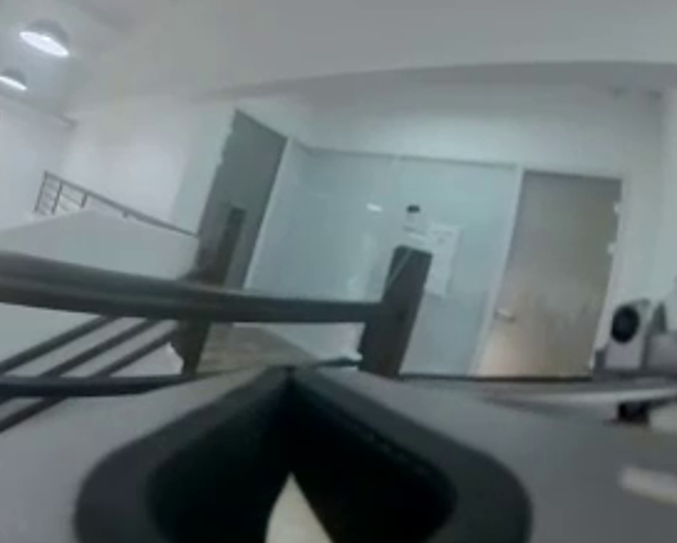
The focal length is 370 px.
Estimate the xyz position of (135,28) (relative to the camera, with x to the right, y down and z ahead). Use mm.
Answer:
(-2784, -3330, 3955)

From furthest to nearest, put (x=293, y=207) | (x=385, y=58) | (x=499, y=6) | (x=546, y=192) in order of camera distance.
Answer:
(x=293, y=207) → (x=546, y=192) → (x=385, y=58) → (x=499, y=6)

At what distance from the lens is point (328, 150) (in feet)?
15.15

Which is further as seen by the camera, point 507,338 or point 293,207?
point 293,207

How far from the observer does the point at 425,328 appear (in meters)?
3.96

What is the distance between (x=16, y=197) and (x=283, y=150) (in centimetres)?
484.4

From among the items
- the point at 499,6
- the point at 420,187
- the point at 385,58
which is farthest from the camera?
the point at 420,187

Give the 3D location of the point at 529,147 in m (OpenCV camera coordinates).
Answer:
(1.920, -1.142, 3.444)

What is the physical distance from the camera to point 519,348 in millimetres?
3554

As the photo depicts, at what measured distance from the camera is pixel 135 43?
387.5cm

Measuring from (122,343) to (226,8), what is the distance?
300.2cm

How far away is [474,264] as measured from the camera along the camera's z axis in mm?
3756

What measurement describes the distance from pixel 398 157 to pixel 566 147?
1775mm

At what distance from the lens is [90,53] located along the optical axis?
445.1 centimetres

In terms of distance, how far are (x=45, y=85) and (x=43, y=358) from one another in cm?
554.8

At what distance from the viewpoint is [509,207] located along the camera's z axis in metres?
3.59

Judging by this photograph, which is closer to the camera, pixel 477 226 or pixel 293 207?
pixel 477 226

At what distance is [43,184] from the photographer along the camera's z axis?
487.1cm

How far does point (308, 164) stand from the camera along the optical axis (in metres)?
4.78

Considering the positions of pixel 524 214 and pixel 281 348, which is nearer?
pixel 524 214

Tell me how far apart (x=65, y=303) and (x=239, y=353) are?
3.75 metres

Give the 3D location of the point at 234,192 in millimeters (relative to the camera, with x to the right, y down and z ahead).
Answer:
(-1191, -899, 4113)

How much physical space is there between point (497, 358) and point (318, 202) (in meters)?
2.68
